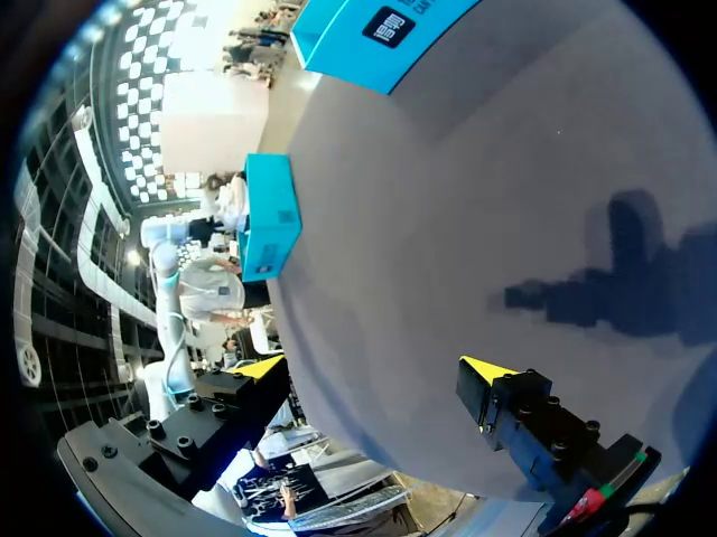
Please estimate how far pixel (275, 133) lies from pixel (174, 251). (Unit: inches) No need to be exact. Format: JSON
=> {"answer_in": 162}
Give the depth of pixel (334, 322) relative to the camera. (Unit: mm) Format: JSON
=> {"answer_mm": 509}
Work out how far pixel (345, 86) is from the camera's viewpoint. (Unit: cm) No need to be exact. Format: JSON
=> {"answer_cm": 38}
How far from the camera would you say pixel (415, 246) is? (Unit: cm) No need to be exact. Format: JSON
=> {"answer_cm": 30}
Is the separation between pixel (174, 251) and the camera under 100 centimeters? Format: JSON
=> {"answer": true}
